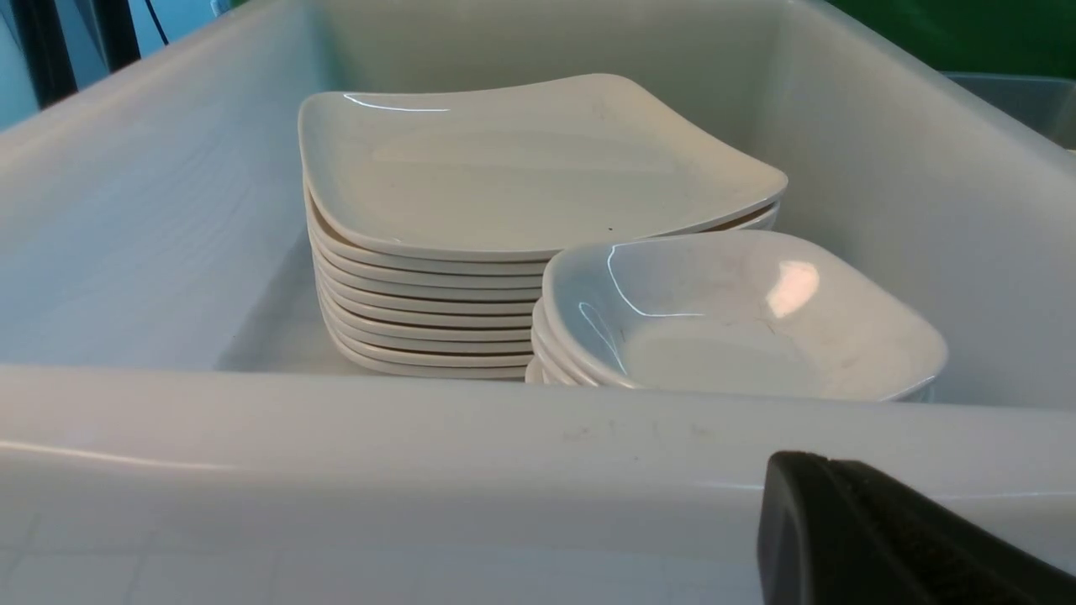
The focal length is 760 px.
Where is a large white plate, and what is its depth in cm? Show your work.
Position in the image: (517, 173)
Endpoints: (308, 185), (747, 155)
Size in the image = √((747 - 308)² + (185 - 155)²) = 440 px
Actual size ≈ 24.7 cm
Distance from the camera = focal length × actual size / size in the image = 760 × 24.7 / 440 = 42.7 cm
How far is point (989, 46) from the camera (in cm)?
59.8
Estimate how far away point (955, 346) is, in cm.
31.0
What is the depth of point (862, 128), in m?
0.422
